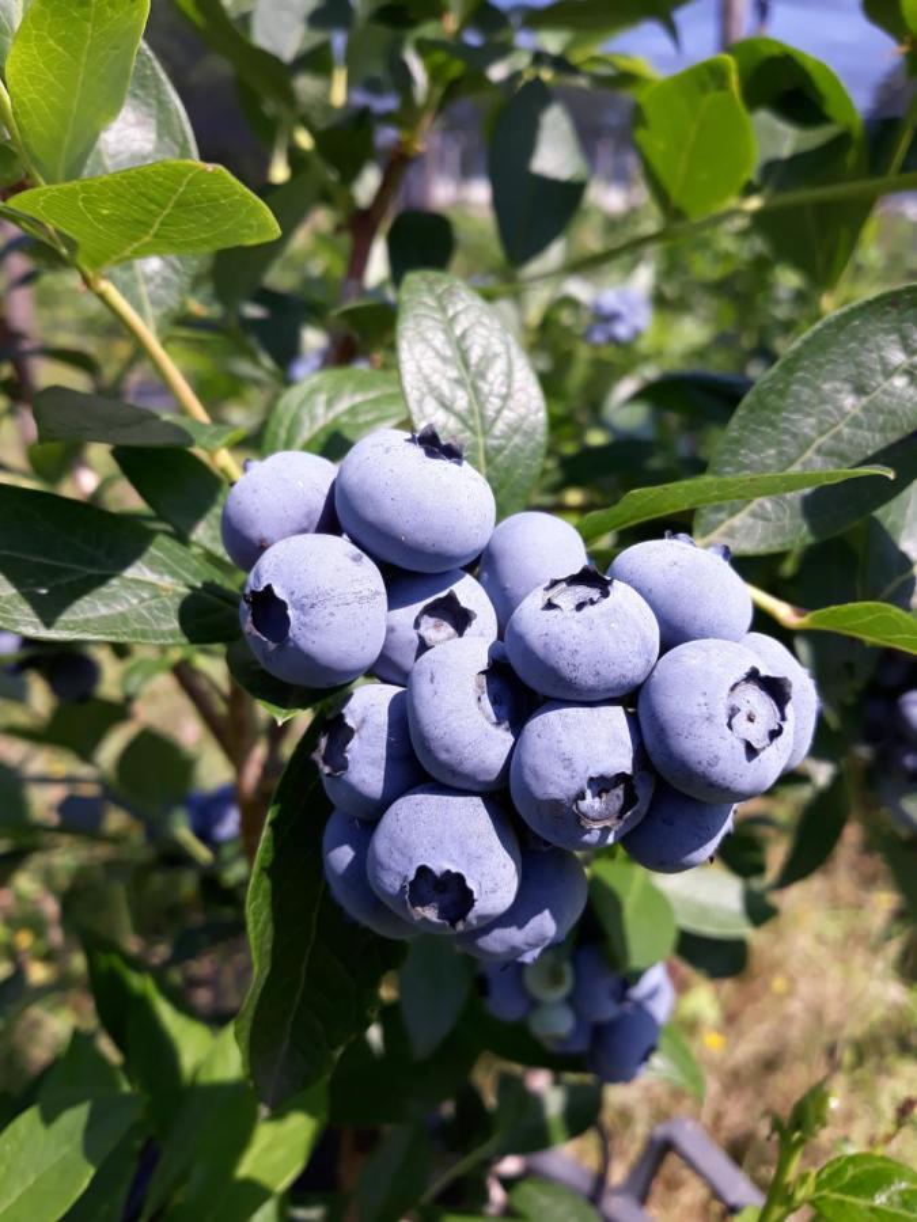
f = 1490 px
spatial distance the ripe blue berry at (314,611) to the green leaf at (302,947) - 0.05 m
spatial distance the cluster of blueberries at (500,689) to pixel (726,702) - 0.02 m
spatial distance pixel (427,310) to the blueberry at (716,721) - 0.08 m
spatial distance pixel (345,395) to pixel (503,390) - 0.03 m
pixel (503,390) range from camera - 0.20 m
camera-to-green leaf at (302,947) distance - 0.17 m
